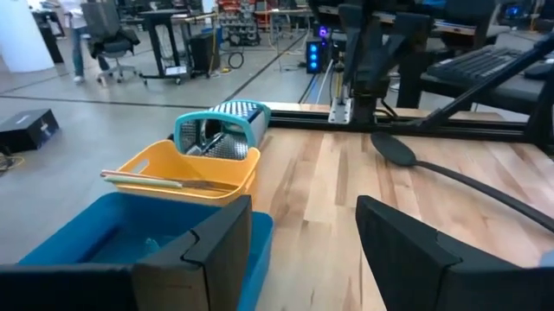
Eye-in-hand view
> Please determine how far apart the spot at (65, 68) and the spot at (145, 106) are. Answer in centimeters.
291.4 cm
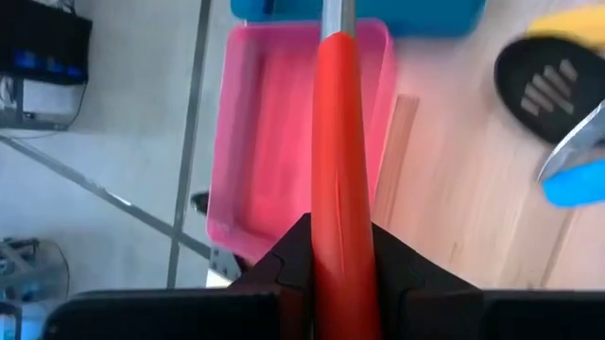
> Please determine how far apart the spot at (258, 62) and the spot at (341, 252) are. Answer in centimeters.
35.9 cm
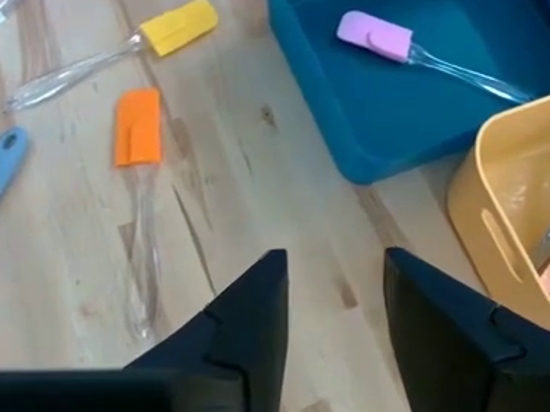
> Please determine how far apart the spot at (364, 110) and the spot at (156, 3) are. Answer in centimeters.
19.0 cm
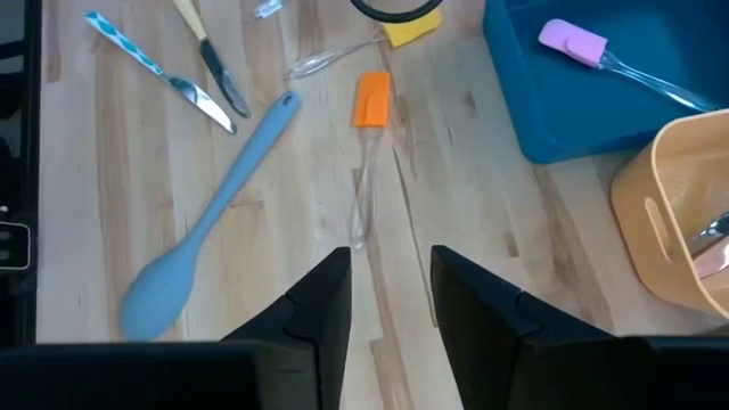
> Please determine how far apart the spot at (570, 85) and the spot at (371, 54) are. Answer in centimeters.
19.6 cm
